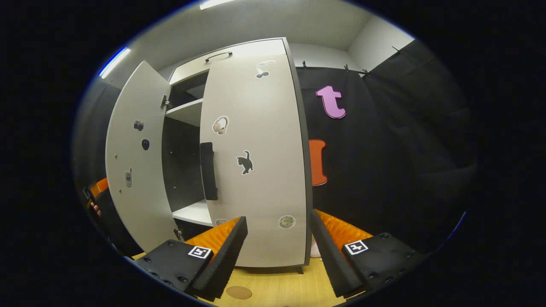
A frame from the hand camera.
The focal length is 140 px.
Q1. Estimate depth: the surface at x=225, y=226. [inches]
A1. Approximately 4.5 in

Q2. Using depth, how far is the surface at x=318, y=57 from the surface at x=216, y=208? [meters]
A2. Approximately 1.327 m

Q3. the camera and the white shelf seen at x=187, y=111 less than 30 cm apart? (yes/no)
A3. No

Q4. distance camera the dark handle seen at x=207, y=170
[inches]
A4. Approximately 11.2 in

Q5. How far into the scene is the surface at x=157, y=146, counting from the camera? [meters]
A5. Approximately 0.356 m

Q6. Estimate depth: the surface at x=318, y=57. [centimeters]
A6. Approximately 80.7 cm

